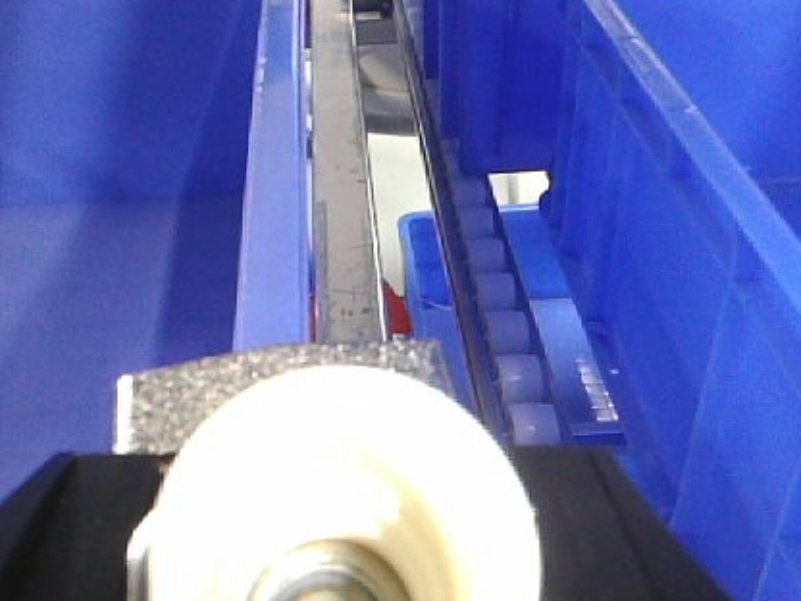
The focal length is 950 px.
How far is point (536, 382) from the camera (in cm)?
46.3
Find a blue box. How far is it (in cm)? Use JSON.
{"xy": [14, 176], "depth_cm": 61.5}
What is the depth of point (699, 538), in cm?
35.8
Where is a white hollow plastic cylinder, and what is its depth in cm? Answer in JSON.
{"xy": [357, 459], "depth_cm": 9.1}
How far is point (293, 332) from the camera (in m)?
0.257
